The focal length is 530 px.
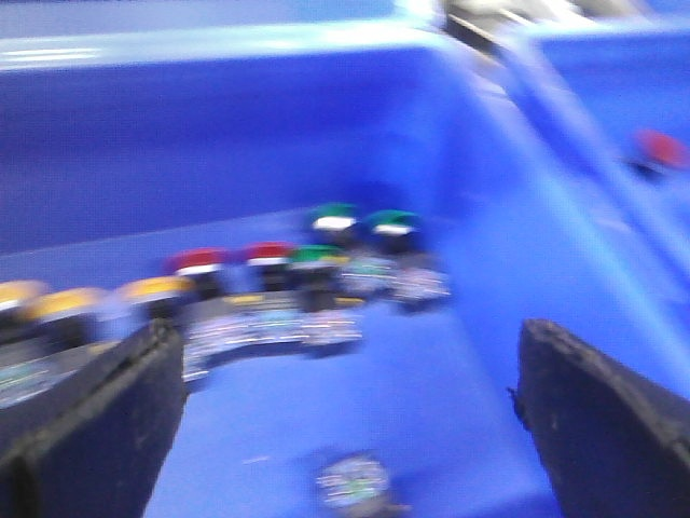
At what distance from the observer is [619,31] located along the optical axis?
405 mm

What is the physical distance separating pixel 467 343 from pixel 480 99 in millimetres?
180

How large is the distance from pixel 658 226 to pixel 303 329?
223mm

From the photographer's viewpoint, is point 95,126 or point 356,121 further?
point 356,121

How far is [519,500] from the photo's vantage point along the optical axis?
35.0cm

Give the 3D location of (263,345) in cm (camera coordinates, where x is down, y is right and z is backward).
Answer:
(7.5, -5.6, -35.9)

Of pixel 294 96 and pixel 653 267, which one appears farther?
pixel 294 96

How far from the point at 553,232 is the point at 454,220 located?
0.098m

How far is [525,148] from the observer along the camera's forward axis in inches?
12.16

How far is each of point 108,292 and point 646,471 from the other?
14.61 inches

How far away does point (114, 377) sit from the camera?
0.081m

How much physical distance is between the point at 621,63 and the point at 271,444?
1.301ft

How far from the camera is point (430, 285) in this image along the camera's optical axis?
398mm

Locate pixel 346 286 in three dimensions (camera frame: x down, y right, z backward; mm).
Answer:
(38, 1, -391)

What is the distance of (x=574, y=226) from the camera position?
0.280 metres

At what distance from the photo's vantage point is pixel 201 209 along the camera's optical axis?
0.406 meters

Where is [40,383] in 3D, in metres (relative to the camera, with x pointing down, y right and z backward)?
(0.087, -0.178, -0.311)

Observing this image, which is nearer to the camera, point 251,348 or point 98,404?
point 98,404

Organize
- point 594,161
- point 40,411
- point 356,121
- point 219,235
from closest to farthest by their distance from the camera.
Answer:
1. point 40,411
2. point 594,161
3. point 356,121
4. point 219,235

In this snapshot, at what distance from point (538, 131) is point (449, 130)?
0.061m

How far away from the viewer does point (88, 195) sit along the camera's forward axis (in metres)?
0.355

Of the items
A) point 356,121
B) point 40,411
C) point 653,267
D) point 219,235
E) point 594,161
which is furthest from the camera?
point 219,235

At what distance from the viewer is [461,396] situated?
1.257 ft
